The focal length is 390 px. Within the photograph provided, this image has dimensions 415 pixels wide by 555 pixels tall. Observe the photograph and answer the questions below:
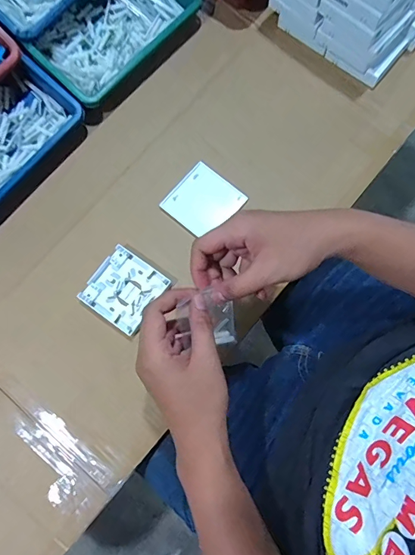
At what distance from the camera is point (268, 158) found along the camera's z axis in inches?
22.03

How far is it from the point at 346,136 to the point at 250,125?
0.136 m

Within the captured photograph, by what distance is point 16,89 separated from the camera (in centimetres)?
54.5

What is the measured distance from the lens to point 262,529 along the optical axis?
1.110ft

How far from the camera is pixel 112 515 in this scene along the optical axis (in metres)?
1.113

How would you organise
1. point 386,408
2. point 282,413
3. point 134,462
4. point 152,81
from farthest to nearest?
point 152,81 → point 134,462 → point 282,413 → point 386,408

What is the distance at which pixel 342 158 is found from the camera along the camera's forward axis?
551mm

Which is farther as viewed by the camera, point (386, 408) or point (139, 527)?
point (139, 527)

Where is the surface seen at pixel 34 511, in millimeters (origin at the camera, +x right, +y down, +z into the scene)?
(-205, 277, 455)

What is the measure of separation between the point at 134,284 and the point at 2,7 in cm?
39.5

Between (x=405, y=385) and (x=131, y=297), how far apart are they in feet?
1.068

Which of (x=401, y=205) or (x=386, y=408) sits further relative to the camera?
(x=401, y=205)

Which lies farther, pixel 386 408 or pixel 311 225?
pixel 311 225

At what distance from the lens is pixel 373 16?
1.562ft

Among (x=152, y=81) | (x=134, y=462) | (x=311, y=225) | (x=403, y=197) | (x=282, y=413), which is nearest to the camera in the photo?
(x=311, y=225)

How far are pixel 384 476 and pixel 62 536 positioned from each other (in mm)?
377

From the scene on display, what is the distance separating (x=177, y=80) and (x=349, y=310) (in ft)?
1.266

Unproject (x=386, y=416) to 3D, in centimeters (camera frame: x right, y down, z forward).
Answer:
(14.1, 11.0, 30.2)

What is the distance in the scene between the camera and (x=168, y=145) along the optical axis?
55.1cm

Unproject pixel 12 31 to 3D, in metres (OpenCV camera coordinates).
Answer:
(-0.247, -0.312, 0.506)

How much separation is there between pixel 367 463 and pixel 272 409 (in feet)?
0.449

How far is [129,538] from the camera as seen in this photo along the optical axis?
1105 mm

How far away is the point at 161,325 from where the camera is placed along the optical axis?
34.9 cm
